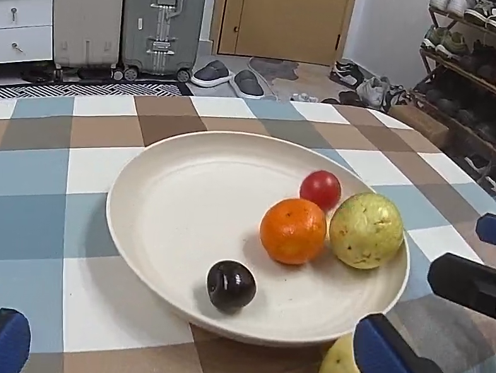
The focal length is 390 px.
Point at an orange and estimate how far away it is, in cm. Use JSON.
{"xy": [294, 227], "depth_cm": 21.6}
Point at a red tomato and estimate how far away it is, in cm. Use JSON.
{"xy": [318, 188], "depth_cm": 26.0}
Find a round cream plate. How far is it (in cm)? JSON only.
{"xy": [188, 205], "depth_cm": 26.9}
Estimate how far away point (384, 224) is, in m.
0.211
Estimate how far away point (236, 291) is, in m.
0.189
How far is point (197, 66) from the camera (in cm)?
187.3
